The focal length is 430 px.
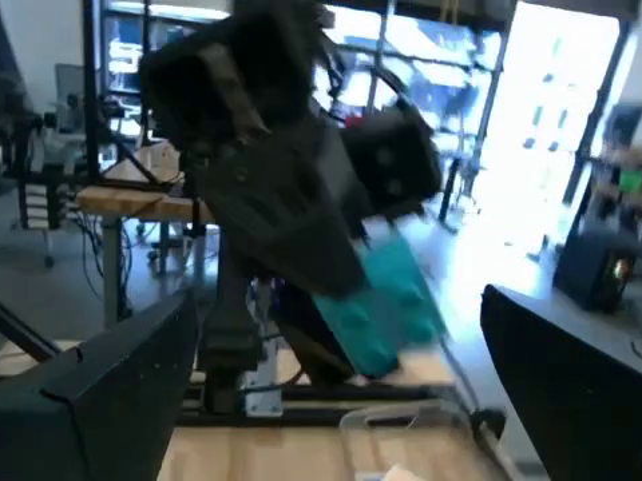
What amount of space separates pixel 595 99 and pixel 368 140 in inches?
209.73

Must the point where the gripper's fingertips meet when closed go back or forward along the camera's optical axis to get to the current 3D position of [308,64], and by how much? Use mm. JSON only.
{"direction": "forward", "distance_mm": 57}

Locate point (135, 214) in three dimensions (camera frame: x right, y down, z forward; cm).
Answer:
(-65.2, -9.2, 150.9)

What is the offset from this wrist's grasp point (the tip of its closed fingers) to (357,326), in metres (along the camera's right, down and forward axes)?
(0.003, 0.006, 0.012)

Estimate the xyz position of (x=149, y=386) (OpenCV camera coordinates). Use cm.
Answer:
(-3.1, 2.7, 7.8)

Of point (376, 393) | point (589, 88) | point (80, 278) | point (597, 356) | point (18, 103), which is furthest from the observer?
point (589, 88)

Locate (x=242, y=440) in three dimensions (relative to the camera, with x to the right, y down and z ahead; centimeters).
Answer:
(-10.7, 27.3, 58.9)

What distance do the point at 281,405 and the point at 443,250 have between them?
3.84m

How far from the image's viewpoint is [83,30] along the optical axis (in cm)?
139.5

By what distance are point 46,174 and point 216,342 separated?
1.35 meters

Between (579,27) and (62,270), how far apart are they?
5.08 metres

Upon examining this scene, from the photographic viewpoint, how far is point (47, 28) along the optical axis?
3.23 meters

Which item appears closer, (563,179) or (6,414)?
(6,414)

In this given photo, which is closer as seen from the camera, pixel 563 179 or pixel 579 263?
pixel 579 263

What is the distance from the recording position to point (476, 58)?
4434 millimetres

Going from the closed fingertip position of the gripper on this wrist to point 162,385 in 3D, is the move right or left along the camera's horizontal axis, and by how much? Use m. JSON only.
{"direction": "left", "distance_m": 0.038}

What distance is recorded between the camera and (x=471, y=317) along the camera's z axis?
3047 mm

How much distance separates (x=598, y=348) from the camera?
0.239 ft

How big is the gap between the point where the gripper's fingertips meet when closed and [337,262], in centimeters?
2.1

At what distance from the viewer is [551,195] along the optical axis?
4762mm

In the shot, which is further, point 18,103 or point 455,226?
point 455,226

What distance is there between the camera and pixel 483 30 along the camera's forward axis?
4.37m

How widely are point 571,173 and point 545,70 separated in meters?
1.09

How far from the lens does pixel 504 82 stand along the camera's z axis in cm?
451.0

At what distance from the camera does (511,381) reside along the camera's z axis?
96mm

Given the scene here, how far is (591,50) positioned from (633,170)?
163.6 centimetres

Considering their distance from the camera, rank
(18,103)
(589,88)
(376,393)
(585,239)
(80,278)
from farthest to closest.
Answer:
(589,88), (585,239), (80,278), (18,103), (376,393)
